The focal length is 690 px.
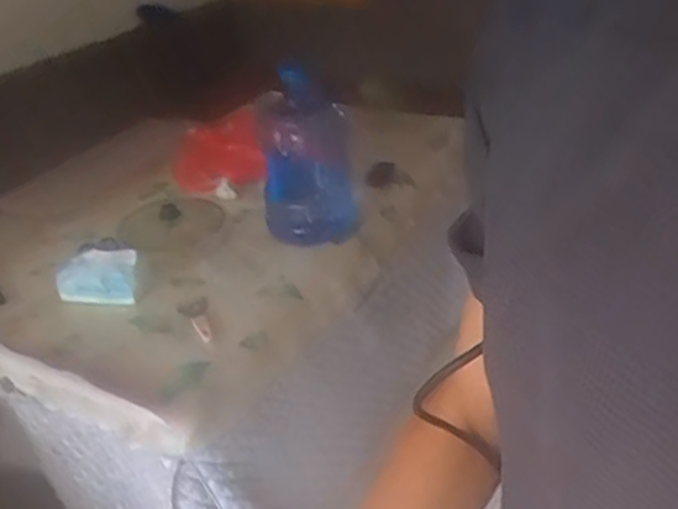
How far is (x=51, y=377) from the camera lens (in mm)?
1239

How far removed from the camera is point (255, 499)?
134.0 centimetres

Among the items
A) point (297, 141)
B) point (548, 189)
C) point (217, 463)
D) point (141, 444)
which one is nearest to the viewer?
point (548, 189)

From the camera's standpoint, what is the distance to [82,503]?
4.745 feet

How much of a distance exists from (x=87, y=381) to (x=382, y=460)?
784 mm

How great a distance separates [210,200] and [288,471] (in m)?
0.771

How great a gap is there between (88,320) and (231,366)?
0.349m

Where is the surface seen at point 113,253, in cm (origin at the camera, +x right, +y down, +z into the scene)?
(-46.4, -0.1, 141.9)

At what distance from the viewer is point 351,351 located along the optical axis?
1.620 meters

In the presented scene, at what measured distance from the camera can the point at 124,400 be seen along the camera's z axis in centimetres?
115.9

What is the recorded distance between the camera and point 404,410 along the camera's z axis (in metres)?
1.766

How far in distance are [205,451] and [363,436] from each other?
531mm

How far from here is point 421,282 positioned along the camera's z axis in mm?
1846

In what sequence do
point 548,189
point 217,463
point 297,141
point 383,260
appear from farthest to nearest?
1. point 383,260
2. point 297,141
3. point 217,463
4. point 548,189

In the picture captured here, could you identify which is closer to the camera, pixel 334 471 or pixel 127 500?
pixel 127 500

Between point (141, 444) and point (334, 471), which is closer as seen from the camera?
point (141, 444)

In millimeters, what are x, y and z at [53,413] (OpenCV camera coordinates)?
(-538, 299, 1302)

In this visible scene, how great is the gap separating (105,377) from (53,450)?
0.325 metres

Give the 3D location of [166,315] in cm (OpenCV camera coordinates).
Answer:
(-34.4, 12.2, 137.5)

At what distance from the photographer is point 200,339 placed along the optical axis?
126.7cm

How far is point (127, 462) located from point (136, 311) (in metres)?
0.319

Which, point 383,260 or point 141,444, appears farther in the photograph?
point 383,260

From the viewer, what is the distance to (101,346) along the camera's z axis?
129.9cm
